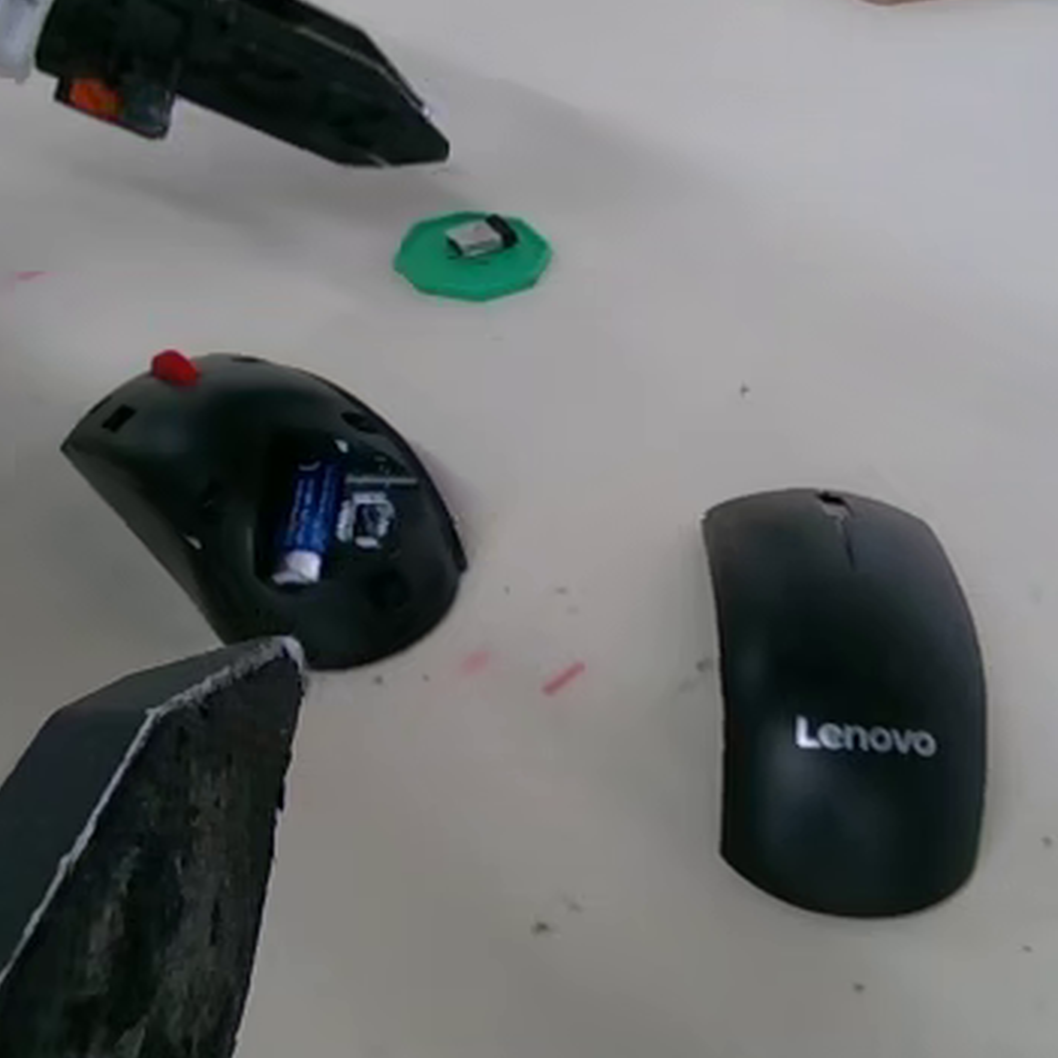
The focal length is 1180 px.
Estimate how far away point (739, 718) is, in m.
0.23
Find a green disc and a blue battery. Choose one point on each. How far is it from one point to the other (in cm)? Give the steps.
Green disc: at (429, 263), depth ~ 36.6 cm
Blue battery: at (314, 486), depth ~ 25.4 cm
Offset in the image plane ~ 8.1 cm
Depth offset = 36.6 - 25.4 = 11.2 cm
Total distance = sqrt(offset in the image plane**2 + depth offset**2) = sqrt(8.1**2 + 11.2**2) = 13.8 cm
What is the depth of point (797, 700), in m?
0.23
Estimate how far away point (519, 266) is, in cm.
36.9
